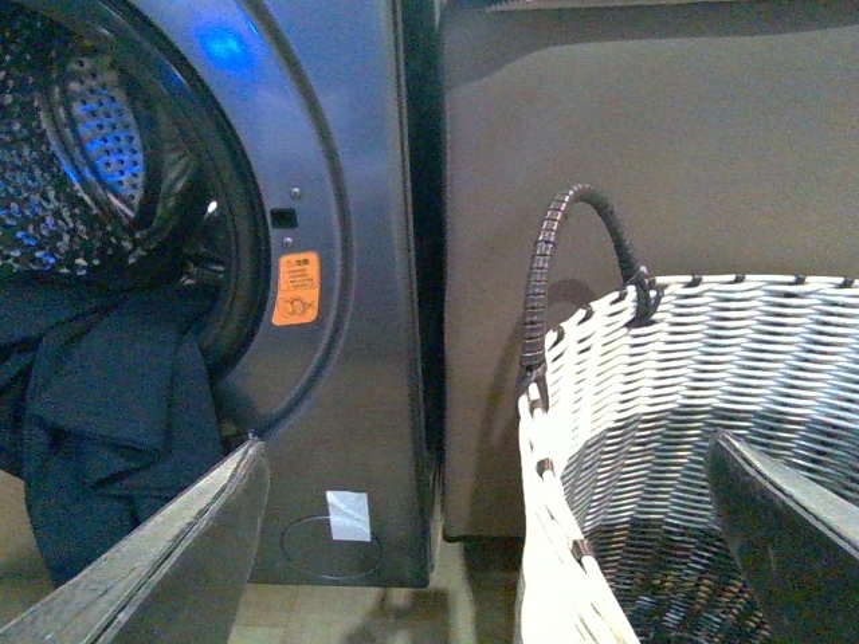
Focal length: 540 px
1. Exercise: find the lateral displacement from the fingertips to the machine at <364, 201>.
5.5cm left or so.
2. How far does the camera sit from the grey-and-white woven basket at <646, 403>?
Close to 42.2cm.
3. What is the forward (approach-axis) distance from the jaw tips to the machine at <364, 201>?
Around 29.1cm to go.
4. how far ahead of the gripper tips is the clothes at <108, 416> along its axis
Something like 26.8cm.
5. How big is the sideways gap from the hand to the grey-and-white woven basket at <646, 403>, and which way?
16.2cm right to line up with the grey-and-white woven basket at <646, 403>.
6. fingers to the dark handle at <579, 255> how far
Something like 33.8cm.
